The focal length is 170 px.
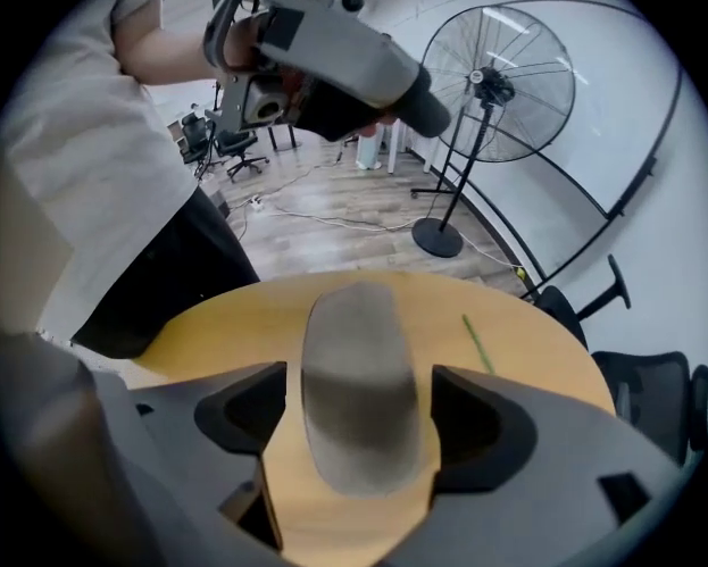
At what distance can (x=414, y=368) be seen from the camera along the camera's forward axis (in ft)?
0.490

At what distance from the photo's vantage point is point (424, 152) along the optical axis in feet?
5.957

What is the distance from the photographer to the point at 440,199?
1.489m

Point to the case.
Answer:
(359, 383)

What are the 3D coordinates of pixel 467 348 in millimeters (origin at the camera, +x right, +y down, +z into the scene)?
(119, 68, 155)

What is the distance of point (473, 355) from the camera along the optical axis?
5.96 inches

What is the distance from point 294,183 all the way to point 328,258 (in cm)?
113.3

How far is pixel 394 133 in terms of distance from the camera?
4.628 ft

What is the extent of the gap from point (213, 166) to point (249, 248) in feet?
8.817

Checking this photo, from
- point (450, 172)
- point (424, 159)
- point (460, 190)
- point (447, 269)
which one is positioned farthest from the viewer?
point (424, 159)

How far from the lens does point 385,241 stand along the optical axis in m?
1.188

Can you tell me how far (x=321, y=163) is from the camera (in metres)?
1.889

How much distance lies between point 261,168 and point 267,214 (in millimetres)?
1183

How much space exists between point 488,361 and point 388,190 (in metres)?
1.723

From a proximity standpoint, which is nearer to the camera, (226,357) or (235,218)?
(226,357)

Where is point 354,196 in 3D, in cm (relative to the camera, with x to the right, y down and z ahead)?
(0.1, -80.7, 147.9)

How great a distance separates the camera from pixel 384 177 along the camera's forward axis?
5.480ft

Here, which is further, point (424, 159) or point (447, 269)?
point (424, 159)
